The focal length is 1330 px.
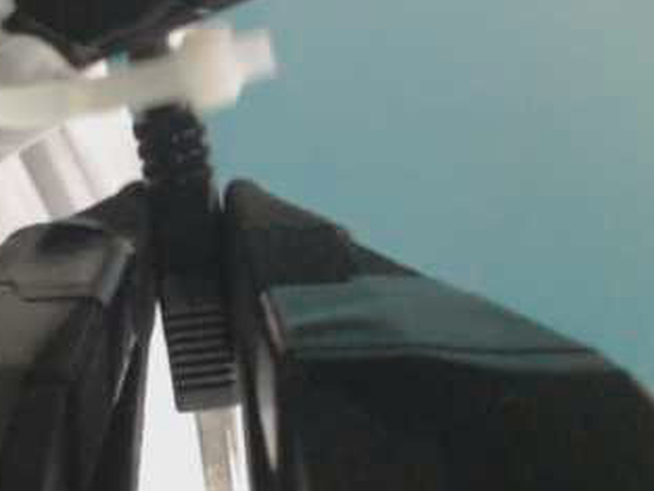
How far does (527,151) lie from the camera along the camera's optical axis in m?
0.277

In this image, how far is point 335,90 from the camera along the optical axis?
0.803ft

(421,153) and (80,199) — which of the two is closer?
(80,199)

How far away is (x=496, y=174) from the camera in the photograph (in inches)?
10.68

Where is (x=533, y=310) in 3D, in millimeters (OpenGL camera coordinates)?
(42, -13, -278)

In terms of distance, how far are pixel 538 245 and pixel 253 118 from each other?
2.97 inches

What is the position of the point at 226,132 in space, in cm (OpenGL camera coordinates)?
(-1.7, 2.0, -23.0)

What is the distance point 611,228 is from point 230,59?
0.161 metres

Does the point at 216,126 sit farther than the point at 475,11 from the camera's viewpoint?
No

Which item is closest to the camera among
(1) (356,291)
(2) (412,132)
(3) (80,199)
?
(1) (356,291)

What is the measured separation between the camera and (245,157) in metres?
0.233

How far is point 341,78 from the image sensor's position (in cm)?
24.6

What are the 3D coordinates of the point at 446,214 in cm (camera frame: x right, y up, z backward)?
(2.3, 0.6, -26.3)

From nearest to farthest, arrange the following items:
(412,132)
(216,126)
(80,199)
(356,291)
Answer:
1. (356,291)
2. (80,199)
3. (216,126)
4. (412,132)

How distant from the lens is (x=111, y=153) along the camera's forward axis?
0.182 meters

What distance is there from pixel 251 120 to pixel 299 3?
0.079 feet

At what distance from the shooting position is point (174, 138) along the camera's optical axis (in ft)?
0.511

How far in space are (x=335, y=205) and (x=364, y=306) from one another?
0.491 ft

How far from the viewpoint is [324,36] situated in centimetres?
24.3

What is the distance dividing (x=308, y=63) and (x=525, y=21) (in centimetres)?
5.8

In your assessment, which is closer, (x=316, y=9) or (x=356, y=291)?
(x=356, y=291)

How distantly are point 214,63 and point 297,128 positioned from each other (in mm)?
91

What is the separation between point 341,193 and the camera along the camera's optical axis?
246 millimetres
